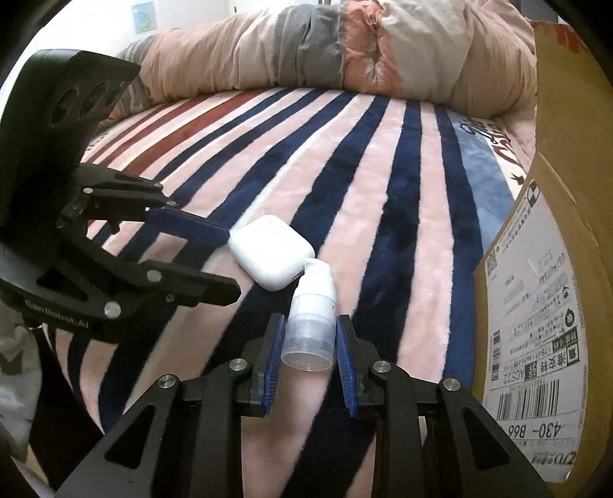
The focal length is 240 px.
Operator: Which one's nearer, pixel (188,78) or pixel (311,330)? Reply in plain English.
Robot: Looking at pixel (188,78) and pixel (311,330), what sits nearer the lens is pixel (311,330).
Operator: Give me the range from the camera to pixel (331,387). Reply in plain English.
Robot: The distance from the camera to pixel (331,387) is 4.3 inches.
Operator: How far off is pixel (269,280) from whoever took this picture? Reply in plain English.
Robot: The distance from the camera to pixel (269,280) is 5.5 inches.
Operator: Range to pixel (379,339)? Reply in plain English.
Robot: Pixel (379,339) appears at a camera distance of 4.9 inches.
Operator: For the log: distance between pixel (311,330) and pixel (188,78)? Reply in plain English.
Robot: Measured point to point, pixel (311,330) and pixel (188,78) are 25.7 inches apart.
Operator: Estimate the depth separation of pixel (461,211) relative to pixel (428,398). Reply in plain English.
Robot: Relative to pixel (428,398), pixel (461,211) is further back by 4.7 inches.
